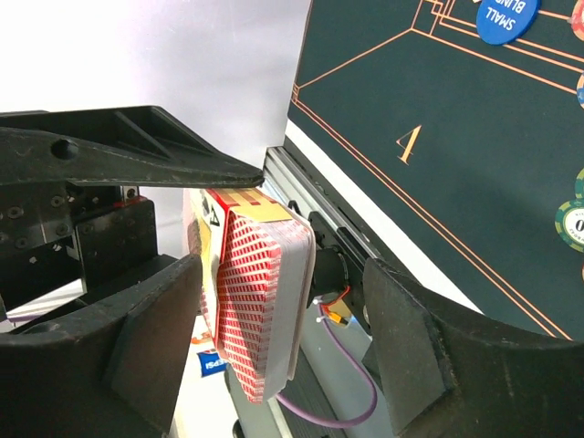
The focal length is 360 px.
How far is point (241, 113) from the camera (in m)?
0.624
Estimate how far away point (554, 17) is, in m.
0.253
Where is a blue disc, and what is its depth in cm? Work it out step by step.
Pixel: (504, 20)
Opposite edges: (476, 22), (532, 22)
Apparent size = 532 - 476 = 56 px
True size: about 4.4 cm
Depth = focal length * true size / apparent size = 360 * 4.4 / 56 = 28.3 cm
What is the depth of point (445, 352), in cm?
7.4
